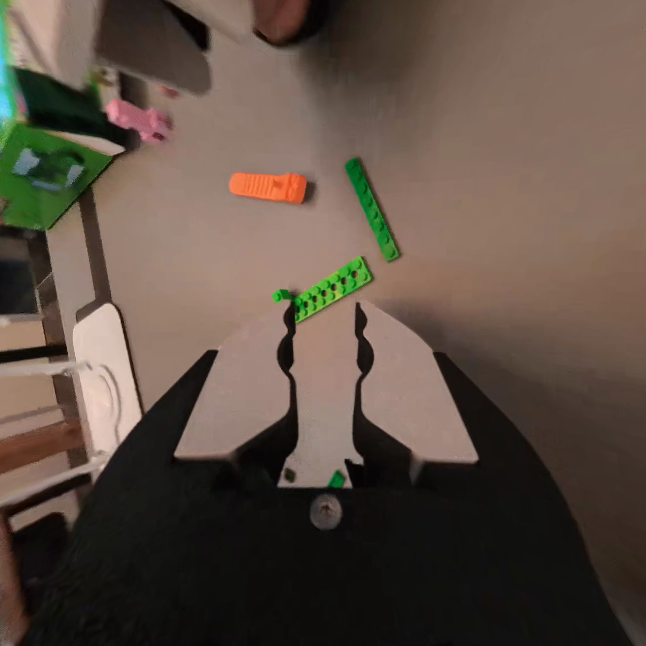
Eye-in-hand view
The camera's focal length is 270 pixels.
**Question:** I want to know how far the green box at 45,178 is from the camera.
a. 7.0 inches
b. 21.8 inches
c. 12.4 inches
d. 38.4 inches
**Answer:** c

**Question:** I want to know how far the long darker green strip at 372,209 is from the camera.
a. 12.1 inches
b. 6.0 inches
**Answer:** b

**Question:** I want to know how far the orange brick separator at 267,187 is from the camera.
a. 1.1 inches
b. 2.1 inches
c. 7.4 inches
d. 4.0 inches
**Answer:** c

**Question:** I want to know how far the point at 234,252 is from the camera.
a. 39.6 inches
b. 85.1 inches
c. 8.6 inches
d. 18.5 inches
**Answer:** c

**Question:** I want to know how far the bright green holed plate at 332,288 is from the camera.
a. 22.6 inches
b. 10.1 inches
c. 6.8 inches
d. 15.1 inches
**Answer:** c

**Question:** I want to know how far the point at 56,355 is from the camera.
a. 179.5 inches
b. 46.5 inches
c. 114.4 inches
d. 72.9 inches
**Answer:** b

